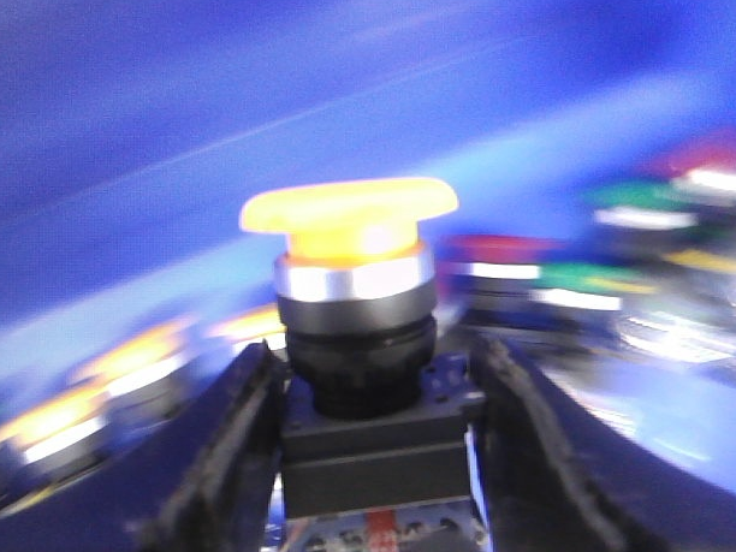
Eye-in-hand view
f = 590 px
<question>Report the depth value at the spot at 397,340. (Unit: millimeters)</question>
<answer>97 mm.</answer>
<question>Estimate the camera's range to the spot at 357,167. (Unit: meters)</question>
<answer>0.277 m.</answer>
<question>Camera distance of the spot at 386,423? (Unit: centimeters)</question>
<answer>9.6 cm.</answer>
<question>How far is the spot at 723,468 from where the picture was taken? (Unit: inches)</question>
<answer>11.1 in.</answer>
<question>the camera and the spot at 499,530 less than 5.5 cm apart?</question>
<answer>No.</answer>
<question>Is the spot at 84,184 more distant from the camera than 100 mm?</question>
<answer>Yes.</answer>
